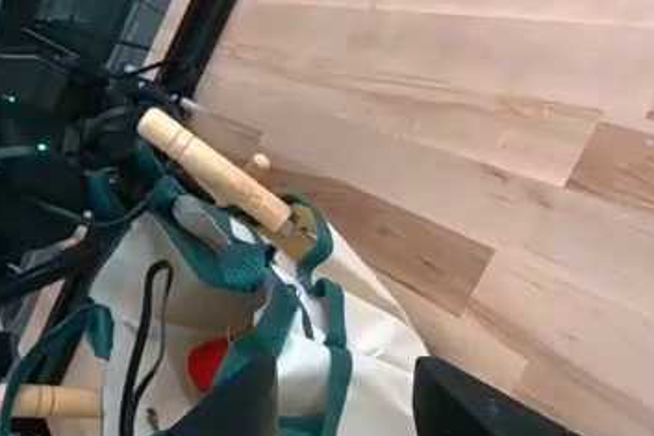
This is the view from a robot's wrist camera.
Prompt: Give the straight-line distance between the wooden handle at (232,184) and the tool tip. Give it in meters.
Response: roughly 0.226 m

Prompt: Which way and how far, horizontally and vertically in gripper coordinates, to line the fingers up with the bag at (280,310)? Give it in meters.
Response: 0.018 m left / 0.045 m down

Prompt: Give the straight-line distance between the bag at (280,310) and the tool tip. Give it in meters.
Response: roughly 0.140 m

